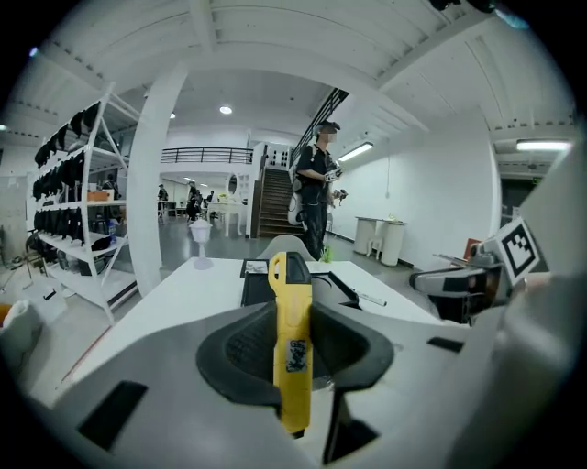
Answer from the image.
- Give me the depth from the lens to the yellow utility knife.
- Depth: 0.086 m.
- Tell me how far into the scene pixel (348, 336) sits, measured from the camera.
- Maybe 0.062 m.
